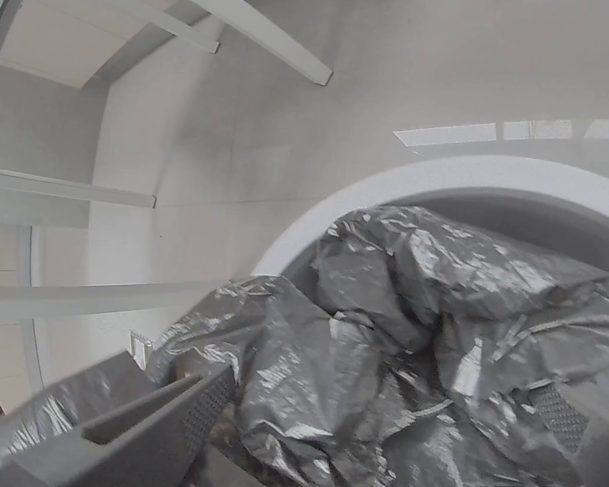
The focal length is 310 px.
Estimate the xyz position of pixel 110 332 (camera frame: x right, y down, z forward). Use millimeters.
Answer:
(-592, 268, 857)

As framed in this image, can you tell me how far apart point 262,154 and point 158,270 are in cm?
38.1

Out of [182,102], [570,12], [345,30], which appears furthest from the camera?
[182,102]

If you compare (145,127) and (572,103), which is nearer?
(572,103)

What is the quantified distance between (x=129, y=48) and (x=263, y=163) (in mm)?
662

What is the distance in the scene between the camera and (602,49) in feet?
0.63

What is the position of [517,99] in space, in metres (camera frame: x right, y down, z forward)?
(0.229, -0.159, 0.259)

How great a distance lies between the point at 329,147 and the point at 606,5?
41.2 cm

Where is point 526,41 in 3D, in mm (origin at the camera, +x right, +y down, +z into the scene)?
(247, -236, 246)

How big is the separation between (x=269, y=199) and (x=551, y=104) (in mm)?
401

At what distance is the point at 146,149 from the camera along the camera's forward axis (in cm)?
72.6

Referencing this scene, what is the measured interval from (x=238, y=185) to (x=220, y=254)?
12.5cm

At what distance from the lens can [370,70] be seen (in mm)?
369

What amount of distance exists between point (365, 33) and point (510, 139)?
0.843ft

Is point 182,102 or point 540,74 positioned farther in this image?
point 182,102

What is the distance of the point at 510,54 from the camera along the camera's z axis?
0.26 metres

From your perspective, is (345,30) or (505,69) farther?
(345,30)

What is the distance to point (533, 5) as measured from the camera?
0.23m

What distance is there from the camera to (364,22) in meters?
0.37

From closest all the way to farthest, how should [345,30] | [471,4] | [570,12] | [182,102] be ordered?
[570,12] < [471,4] < [345,30] < [182,102]

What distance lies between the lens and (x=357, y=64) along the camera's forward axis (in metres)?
0.38

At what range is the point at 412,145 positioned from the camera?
337 mm

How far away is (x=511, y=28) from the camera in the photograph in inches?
10.00
